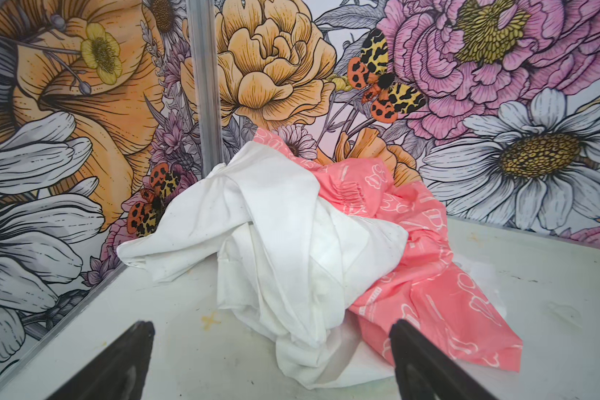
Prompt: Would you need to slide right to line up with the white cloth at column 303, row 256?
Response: yes

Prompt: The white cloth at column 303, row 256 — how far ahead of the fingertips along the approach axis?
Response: Only counting the approach direction, the white cloth at column 303, row 256 is forward of the fingertip plane by 106 mm.

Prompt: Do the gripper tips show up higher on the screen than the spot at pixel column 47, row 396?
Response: Yes.

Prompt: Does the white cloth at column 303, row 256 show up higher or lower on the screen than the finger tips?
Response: In the picture, the white cloth at column 303, row 256 appears higher than the finger tips.

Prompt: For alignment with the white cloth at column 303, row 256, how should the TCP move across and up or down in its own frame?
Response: The in-plane displacement from the gripper axis to the white cloth at column 303, row 256 amounts to 29 mm right and 51 mm down.

